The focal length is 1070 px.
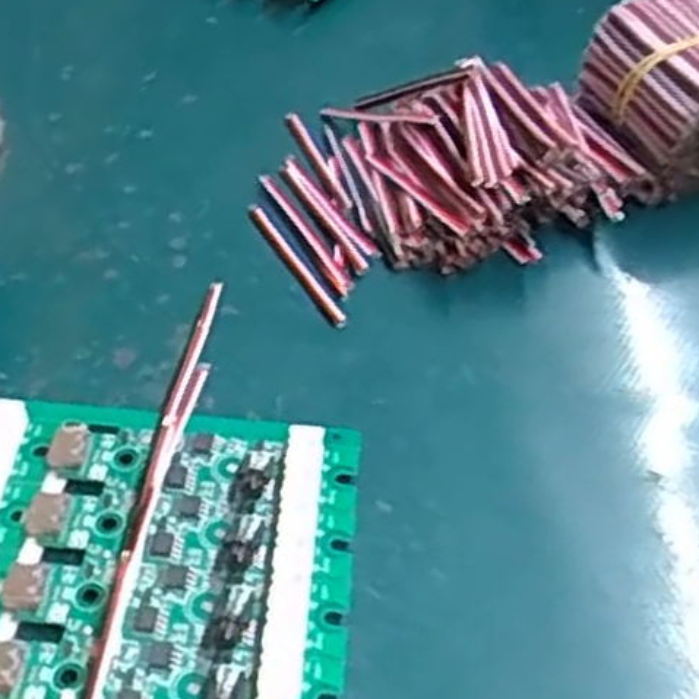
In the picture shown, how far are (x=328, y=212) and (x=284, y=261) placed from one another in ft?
0.07

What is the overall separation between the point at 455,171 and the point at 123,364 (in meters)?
0.10

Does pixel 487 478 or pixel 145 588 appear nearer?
pixel 145 588

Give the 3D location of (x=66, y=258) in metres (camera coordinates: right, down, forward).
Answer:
(-0.070, -0.023, 0.264)

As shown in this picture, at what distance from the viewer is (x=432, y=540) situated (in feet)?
0.71

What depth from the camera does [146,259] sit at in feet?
0.88

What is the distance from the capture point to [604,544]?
0.708 ft

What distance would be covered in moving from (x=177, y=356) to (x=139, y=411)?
2.0 cm

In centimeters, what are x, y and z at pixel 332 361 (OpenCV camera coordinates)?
(-0.4, 0.3, 24.7)

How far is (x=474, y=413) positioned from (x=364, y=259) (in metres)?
0.05

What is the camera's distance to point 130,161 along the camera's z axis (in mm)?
291

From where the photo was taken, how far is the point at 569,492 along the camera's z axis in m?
0.23

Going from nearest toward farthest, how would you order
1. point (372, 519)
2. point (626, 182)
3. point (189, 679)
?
point (189, 679), point (372, 519), point (626, 182)

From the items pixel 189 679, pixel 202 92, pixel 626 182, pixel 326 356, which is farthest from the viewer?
pixel 202 92

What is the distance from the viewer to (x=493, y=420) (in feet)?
0.77

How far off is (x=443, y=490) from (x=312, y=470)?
0.03 meters

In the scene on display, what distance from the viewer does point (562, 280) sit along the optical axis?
27.4cm

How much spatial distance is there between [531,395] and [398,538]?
5.0cm

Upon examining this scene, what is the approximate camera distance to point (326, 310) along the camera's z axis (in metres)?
0.26

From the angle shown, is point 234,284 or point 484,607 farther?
point 234,284

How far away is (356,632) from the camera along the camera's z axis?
20.1 cm

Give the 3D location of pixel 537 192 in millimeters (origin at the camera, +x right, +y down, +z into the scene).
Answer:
(46, -39, 263)

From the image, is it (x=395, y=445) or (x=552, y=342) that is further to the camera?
(x=552, y=342)
